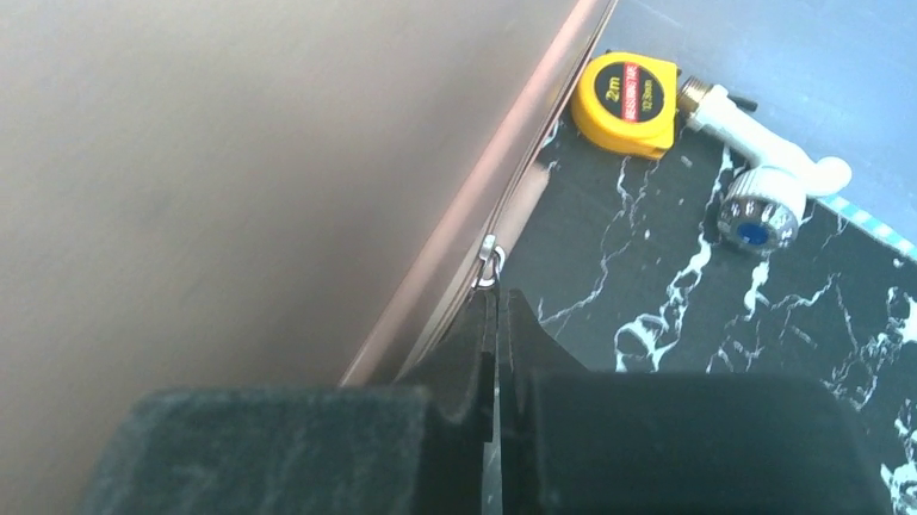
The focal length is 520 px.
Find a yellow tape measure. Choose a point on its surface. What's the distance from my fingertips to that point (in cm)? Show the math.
Where the fingertips would meet: at (500, 300), depth ≈ 14.9 cm
Yellow tape measure: at (626, 88), depth ≈ 28.0 cm
Forward = object depth - fingertip depth = 28.0 - 14.9 = 13.1 cm
Right of the fingertips ≈ 6.7 cm
Down from the fingertips ≈ -9.8 cm
Total distance = √(forward² + right² + down²) = √(13.1² + 6.7² + (-9.8)²) = 17.7 cm
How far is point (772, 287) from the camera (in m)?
0.273
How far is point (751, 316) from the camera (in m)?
0.266
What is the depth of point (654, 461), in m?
0.031
